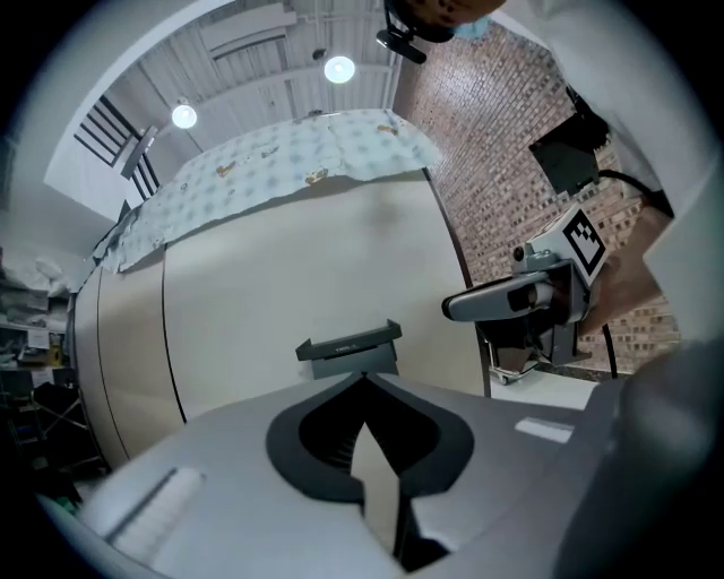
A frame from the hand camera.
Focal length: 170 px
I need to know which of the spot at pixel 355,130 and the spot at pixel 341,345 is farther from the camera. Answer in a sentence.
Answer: For the spot at pixel 355,130 versus the spot at pixel 341,345, the deeper object is the spot at pixel 355,130.
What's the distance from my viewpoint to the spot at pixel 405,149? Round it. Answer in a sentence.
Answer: In this image, the depth of the spot at pixel 405,149 is roughly 43 centimeters.
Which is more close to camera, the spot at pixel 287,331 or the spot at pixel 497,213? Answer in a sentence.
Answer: Between the spot at pixel 287,331 and the spot at pixel 497,213, the one more in the foreground is the spot at pixel 287,331.
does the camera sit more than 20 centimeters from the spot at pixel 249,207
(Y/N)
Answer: Y
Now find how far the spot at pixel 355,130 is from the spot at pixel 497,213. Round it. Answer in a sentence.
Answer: The vector from the spot at pixel 497,213 to the spot at pixel 355,130 has a length of 190 centimeters.
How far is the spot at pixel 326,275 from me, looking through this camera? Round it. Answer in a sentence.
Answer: The depth of the spot at pixel 326,275 is 39 centimeters.
